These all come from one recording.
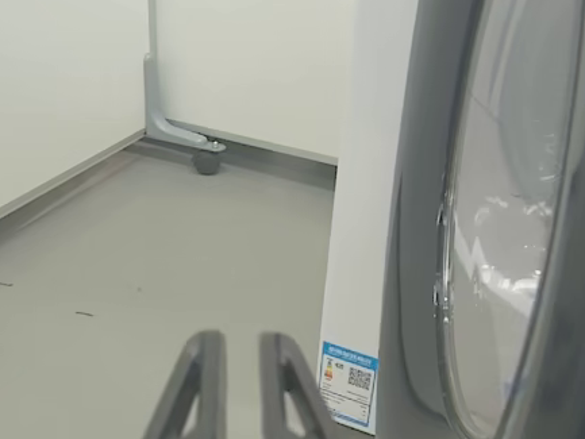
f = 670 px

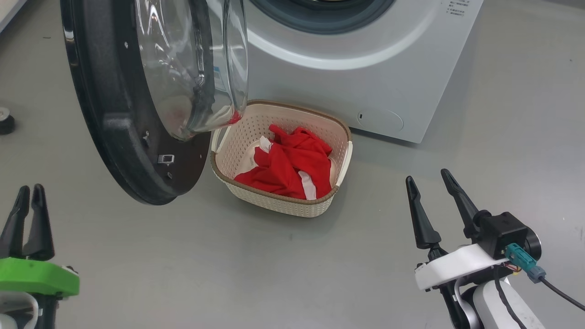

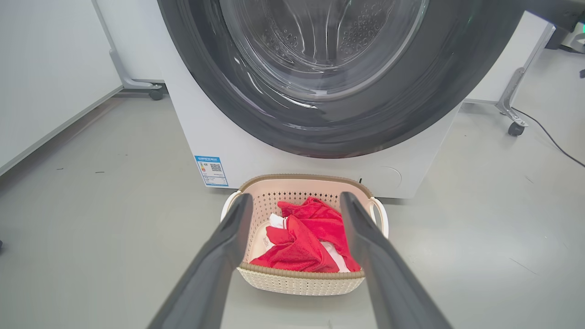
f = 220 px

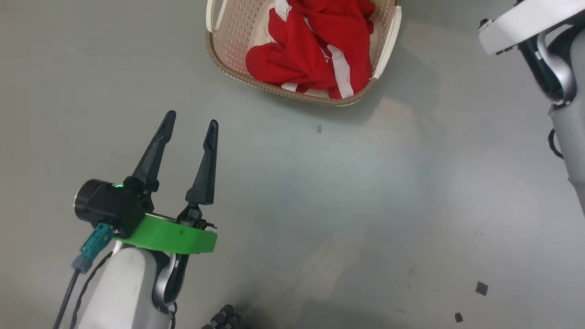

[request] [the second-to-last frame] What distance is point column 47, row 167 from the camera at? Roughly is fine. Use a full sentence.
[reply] Relative to the camera, point column 47, row 167 sits at a depth of 587 millimeters.
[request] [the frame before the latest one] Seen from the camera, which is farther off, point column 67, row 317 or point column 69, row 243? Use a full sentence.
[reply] Of the pair point column 67, row 317 and point column 69, row 243, the one farther out is point column 69, row 243.
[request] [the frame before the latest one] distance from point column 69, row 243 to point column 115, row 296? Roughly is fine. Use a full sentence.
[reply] Measured point to point, point column 69, row 243 and point column 115, row 296 are 170 millimeters apart.
